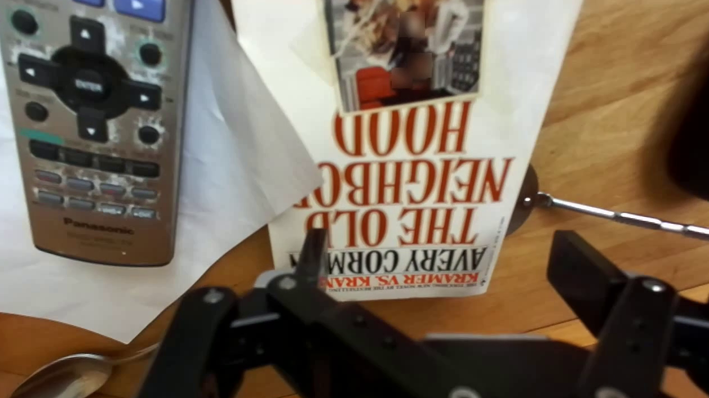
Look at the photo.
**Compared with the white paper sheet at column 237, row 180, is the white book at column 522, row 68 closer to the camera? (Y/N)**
Y

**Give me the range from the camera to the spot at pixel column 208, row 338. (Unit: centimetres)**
Roughly 9.2 centimetres from the viewpoint.

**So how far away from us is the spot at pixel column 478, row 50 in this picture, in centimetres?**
The camera is 13.1 centimetres from the spot at pixel column 478, row 50.

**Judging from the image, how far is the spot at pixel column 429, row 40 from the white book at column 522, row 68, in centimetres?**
My estimate is 3.4 centimetres.

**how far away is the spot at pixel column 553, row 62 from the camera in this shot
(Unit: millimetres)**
The depth is 135 millimetres.

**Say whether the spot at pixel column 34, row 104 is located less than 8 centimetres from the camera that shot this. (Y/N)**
N

